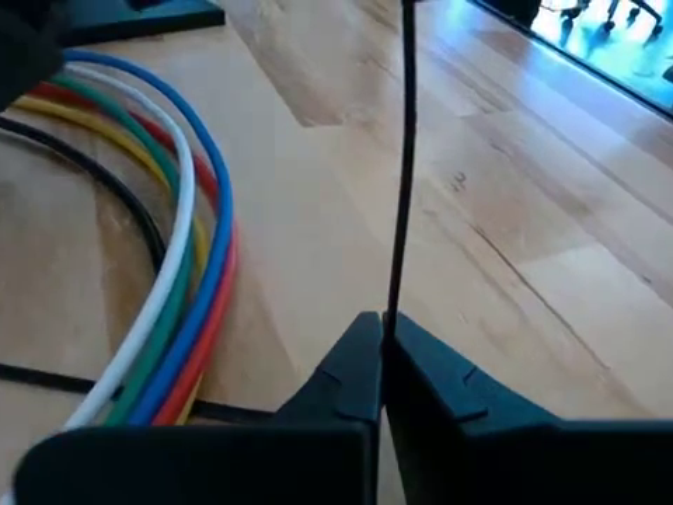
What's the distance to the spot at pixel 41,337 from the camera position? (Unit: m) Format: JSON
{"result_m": 0.119}
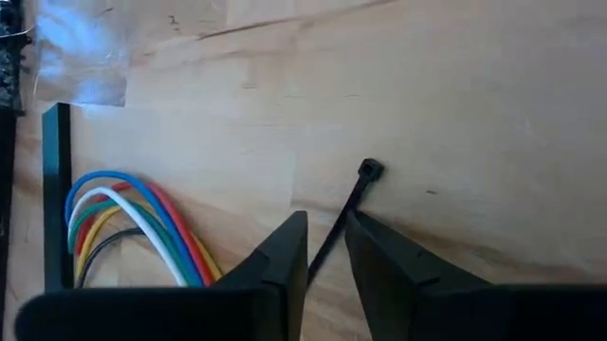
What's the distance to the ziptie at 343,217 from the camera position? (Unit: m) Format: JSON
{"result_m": 0.093}
